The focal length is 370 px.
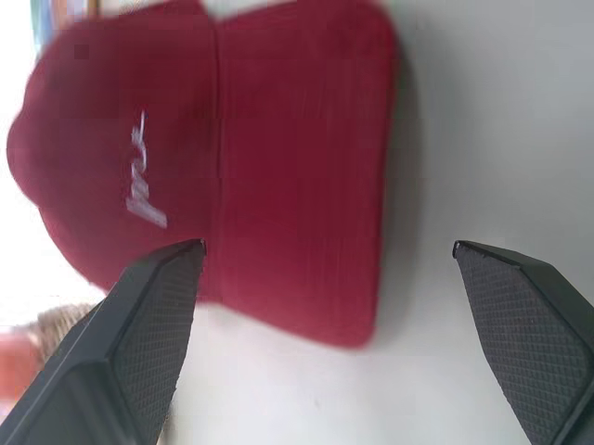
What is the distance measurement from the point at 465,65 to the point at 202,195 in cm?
11.7

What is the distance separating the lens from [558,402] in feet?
0.204

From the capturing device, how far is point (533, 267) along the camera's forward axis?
7.4 centimetres

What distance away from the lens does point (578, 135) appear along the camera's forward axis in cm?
9.3

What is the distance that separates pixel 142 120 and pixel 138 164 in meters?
0.020

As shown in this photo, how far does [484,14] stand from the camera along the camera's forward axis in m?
0.106

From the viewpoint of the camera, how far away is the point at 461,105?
113 mm

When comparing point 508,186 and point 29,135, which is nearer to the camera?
point 508,186

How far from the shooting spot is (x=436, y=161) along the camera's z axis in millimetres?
120

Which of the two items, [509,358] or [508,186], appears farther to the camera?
[508,186]

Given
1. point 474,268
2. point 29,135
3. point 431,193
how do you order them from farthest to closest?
point 29,135
point 431,193
point 474,268

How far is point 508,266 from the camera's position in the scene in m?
0.077

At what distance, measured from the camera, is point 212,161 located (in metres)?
0.167

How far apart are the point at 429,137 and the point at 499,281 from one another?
58 mm

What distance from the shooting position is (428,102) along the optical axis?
11.9 centimetres

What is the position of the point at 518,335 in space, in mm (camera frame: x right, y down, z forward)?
(44, 22, 73)

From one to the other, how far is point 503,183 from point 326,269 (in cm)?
6.7

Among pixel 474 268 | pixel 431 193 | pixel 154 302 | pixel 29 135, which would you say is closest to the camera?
pixel 154 302

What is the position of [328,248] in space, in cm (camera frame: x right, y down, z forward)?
(1.1, 0.9, 13.8)

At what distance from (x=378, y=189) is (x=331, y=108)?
0.033 meters

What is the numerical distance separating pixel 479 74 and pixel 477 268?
0.195 ft

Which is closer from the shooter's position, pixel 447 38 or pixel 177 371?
pixel 177 371

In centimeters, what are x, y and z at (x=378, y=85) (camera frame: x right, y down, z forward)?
(2.7, -4.7, 12.3)
